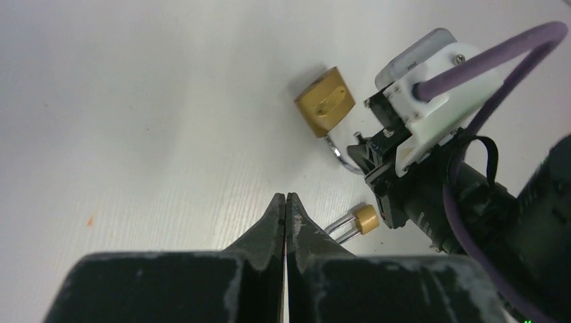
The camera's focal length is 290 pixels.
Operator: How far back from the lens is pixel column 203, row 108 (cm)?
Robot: Somewhere near 28.4 cm.
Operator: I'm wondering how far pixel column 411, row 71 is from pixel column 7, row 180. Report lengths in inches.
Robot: It's about 11.8 in.
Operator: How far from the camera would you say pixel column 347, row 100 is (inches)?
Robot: Estimated at 12.7 in.
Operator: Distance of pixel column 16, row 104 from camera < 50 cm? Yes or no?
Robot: Yes
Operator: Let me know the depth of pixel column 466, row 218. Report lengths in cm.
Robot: It's 17.5 cm away.
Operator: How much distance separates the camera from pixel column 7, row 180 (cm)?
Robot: It's roughly 22.6 cm from the lens.
